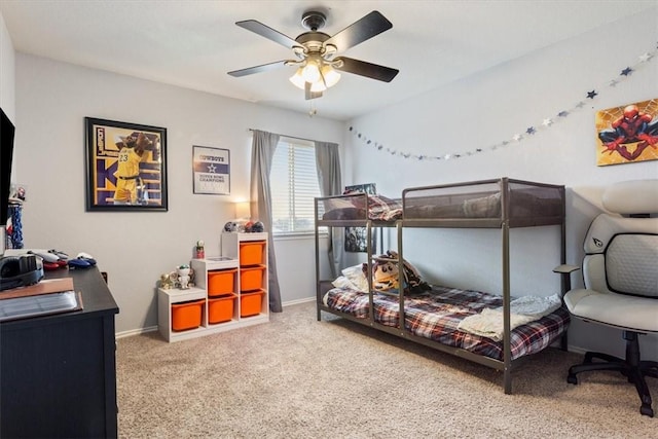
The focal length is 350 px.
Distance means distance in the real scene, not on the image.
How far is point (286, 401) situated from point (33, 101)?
311cm

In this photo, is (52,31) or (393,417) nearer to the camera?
(393,417)

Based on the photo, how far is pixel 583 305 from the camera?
2.21 meters

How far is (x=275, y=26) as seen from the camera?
2537 mm

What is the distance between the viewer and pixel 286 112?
176 inches

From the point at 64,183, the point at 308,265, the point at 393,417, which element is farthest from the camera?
the point at 308,265

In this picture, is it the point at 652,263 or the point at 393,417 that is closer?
the point at 393,417

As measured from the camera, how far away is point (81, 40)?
268 cm

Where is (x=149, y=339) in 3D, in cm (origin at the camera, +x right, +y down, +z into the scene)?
(-164, 110, 324)

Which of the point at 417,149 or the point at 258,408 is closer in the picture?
the point at 258,408

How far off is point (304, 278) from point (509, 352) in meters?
2.78

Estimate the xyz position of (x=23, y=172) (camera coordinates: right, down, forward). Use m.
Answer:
(-2.48, -0.38, 2.87)

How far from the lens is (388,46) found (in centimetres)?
284

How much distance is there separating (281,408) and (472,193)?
1.88 meters

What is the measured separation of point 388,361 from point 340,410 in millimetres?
776

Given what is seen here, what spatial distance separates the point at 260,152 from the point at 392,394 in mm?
2921

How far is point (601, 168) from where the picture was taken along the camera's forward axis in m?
2.67

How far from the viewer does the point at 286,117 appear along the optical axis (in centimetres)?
446

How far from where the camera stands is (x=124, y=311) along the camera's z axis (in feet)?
11.0

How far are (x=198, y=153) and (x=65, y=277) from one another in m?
2.31

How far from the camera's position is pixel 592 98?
2.71 meters

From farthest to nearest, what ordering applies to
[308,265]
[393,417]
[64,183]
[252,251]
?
[308,265], [252,251], [64,183], [393,417]

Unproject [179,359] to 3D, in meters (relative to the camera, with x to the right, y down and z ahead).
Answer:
(-1.18, 1.10, 2.79)
